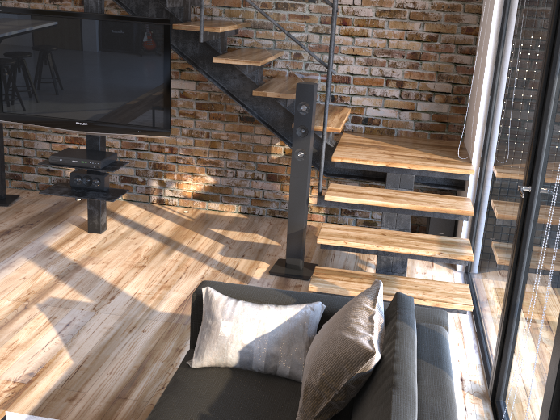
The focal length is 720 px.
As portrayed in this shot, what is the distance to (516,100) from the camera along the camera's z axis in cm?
352

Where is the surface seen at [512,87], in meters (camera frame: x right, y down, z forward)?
(1.20, -0.63, 3.69)

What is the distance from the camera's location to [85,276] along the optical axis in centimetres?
432

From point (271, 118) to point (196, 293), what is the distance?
2.37m

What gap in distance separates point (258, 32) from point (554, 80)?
202 cm

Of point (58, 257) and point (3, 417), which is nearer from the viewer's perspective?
point (3, 417)

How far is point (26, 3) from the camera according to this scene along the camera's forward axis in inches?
216

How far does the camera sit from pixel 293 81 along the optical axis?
5.06 metres

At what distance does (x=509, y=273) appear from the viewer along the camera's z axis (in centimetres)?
311

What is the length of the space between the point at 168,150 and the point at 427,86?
2.05m

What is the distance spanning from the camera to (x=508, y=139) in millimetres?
3638

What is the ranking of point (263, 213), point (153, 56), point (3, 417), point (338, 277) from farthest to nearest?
point (263, 213)
point (153, 56)
point (338, 277)
point (3, 417)

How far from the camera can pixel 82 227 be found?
16.9 feet

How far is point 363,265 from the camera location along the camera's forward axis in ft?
15.7

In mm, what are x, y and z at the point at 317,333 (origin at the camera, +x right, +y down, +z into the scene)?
(133, 444, 2568)

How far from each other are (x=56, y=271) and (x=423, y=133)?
2742mm

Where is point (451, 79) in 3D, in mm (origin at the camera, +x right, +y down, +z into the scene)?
(1226, -934, 5121)

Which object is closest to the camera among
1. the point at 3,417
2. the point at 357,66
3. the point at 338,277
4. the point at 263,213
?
the point at 3,417

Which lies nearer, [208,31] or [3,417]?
[3,417]

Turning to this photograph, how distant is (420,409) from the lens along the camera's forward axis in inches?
82.7

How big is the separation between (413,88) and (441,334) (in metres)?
2.95

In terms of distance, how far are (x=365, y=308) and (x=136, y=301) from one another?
194 cm

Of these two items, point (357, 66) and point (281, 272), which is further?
point (357, 66)
